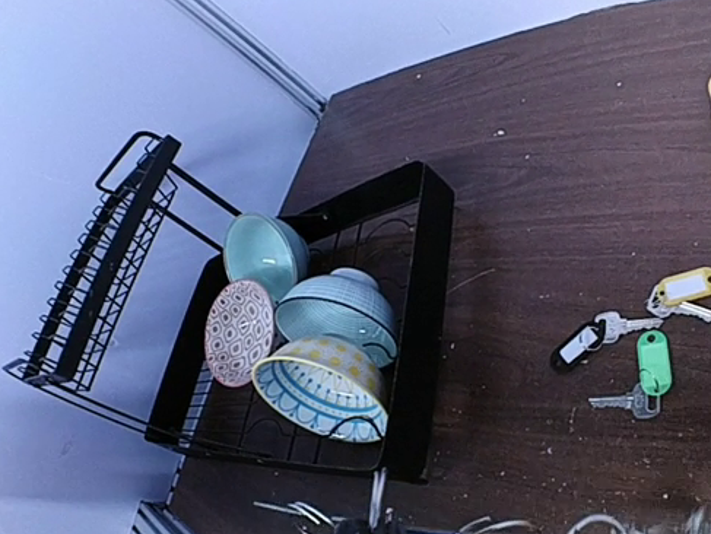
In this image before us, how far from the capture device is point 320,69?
775 millimetres

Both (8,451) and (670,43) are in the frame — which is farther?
(8,451)

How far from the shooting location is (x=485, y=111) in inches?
20.93

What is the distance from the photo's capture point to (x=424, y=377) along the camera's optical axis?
366 mm

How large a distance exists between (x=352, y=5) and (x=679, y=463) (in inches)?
25.52

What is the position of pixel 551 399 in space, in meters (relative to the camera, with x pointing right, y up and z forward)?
(0.144, -0.097, 0.337)

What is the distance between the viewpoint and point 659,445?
267mm

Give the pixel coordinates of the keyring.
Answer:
(377,489)

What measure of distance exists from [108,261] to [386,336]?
0.25 metres

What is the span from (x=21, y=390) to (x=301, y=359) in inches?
17.24

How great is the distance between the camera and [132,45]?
0.64 metres

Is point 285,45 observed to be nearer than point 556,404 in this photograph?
No

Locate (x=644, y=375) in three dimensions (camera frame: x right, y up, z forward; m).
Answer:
(0.195, -0.073, 0.291)

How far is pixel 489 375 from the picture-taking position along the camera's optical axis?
15.03 inches

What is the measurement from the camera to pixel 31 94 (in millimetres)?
537

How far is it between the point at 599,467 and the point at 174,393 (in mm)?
528

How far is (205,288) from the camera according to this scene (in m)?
0.69

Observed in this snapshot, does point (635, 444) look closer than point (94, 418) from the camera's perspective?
Yes
